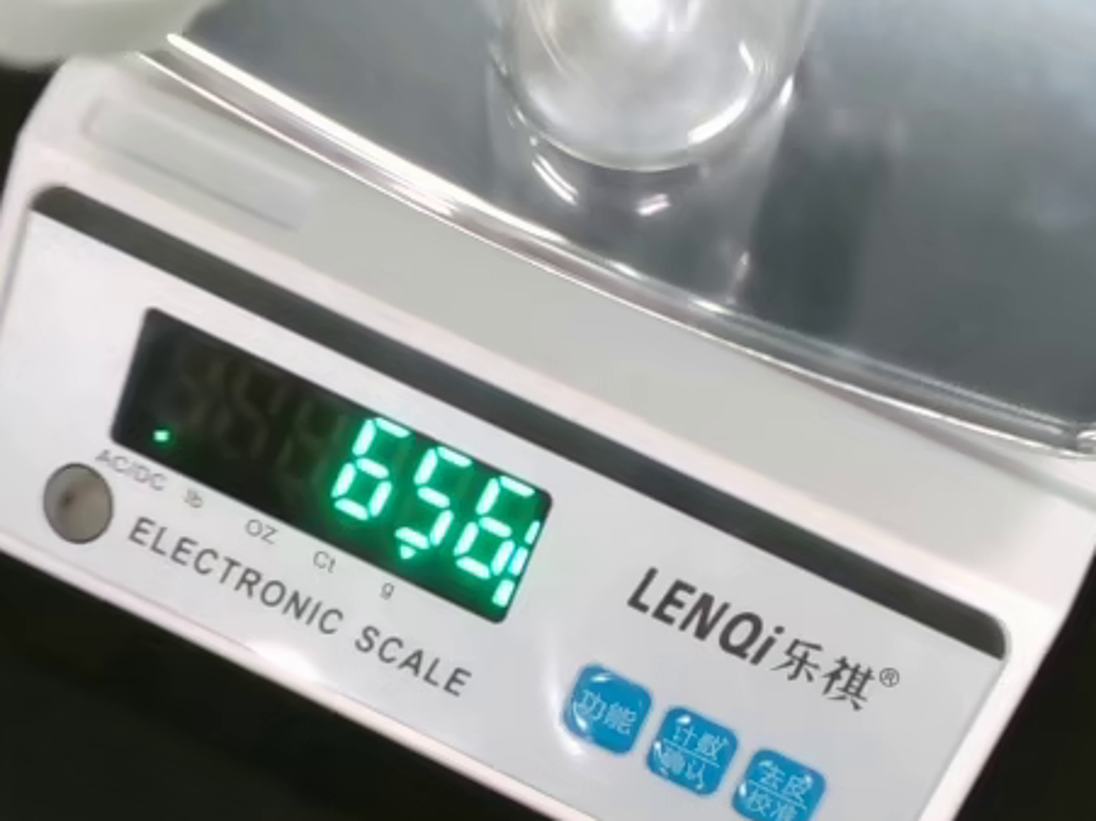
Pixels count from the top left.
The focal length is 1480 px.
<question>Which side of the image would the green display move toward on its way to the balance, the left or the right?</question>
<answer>right</answer>
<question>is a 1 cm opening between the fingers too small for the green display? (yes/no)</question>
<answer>yes</answer>
